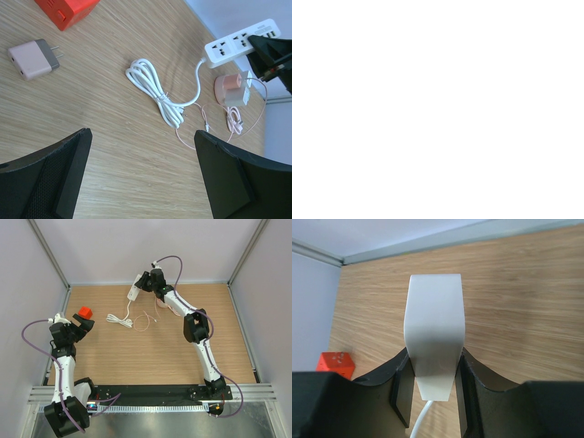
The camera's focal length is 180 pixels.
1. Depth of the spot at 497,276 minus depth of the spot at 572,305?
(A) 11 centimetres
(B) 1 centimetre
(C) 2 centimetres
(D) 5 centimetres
D
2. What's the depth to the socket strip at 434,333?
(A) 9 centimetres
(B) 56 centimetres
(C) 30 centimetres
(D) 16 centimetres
A
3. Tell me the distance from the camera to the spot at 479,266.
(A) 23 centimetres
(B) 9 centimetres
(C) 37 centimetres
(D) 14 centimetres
A
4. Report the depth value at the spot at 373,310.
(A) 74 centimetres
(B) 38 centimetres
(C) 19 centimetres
B
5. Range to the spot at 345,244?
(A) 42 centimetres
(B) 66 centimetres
A
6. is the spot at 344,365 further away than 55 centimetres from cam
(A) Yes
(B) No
B
